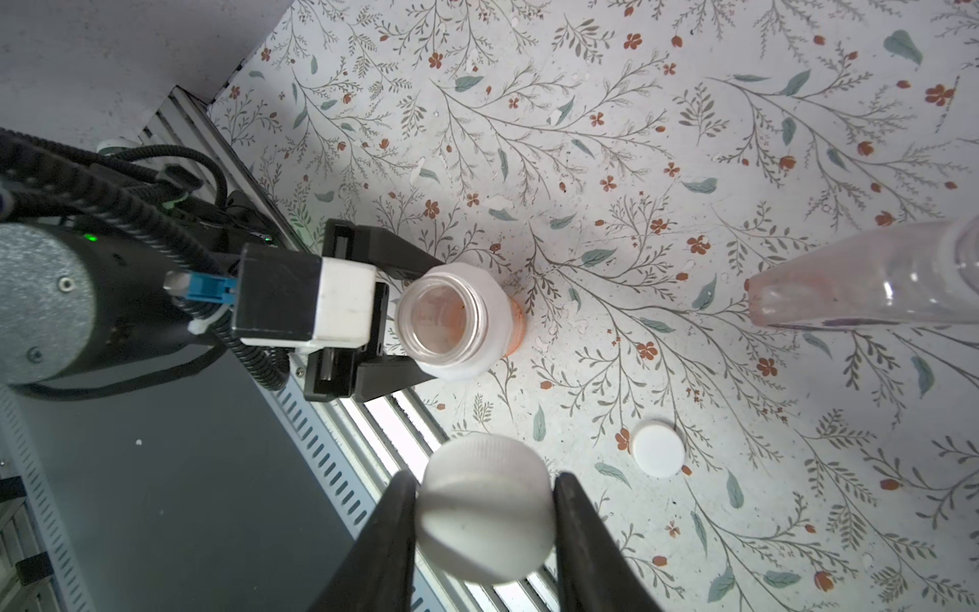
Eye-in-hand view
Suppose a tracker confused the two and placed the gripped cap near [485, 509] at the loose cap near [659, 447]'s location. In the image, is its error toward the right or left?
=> right
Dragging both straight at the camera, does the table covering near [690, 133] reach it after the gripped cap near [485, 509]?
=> yes
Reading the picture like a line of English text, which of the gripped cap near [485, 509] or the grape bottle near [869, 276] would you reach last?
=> the grape bottle
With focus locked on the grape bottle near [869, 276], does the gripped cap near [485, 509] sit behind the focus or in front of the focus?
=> in front of the focus
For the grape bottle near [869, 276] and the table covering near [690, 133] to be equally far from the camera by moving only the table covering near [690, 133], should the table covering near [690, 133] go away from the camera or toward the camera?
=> toward the camera
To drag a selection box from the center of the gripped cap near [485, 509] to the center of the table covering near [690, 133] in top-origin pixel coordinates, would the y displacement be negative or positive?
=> negative
